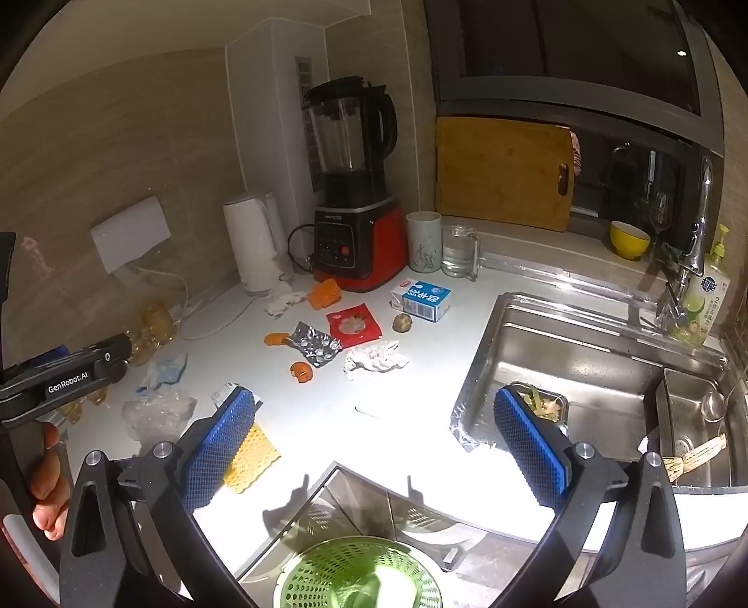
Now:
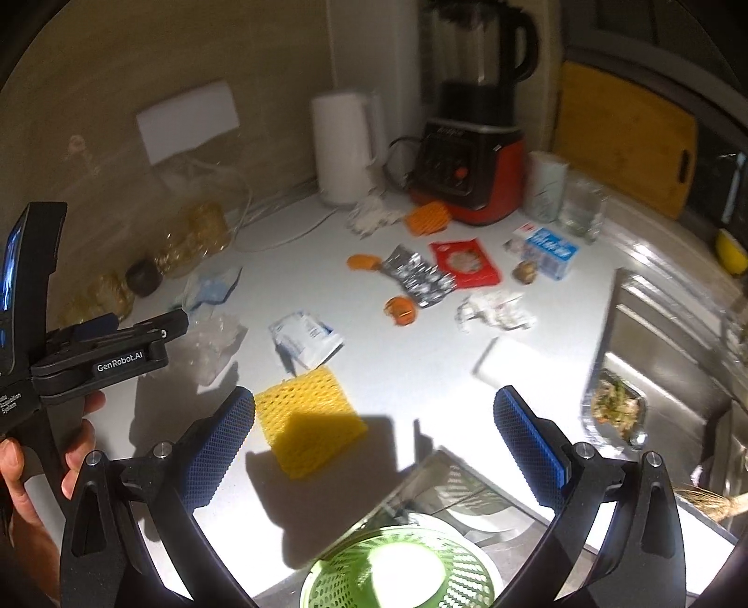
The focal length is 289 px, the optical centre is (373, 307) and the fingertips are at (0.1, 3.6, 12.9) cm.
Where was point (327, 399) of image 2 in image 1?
[253, 439]
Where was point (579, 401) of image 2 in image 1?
[450, 415]
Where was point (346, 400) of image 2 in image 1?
[266, 439]
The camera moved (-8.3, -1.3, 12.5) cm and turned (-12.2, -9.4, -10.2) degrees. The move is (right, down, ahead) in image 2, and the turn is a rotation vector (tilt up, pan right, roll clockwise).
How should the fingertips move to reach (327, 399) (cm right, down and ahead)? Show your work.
Match in image 1: (253, 439)
Lens distortion: too large to triangulate
Depth ≈ 26.7 cm
Right of the camera ≈ -4.5 cm
Down from the camera ≈ 8.9 cm
From the fingertips = (right, down, depth) - fingertips = (-4.5, 8.9, 26.7) - (0.1, 3.6, 12.9) = (-4.6, 5.3, 13.8) cm
If I closed now, would that point be between the fingertips? no
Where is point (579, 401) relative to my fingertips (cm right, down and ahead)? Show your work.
Match in image 1: (450, 415)
Lens distortion: too large to triangulate
Depth ≈ 24.7 cm
Right of the camera ≈ 22.8 cm
Down from the camera ≈ 10.5 cm
From the fingertips = (right, down, depth) - fingertips = (22.8, 10.5, 24.7) - (0.1, 3.6, 12.9) = (22.7, 6.9, 11.8) cm
If I closed now, would that point be between the fingertips? no
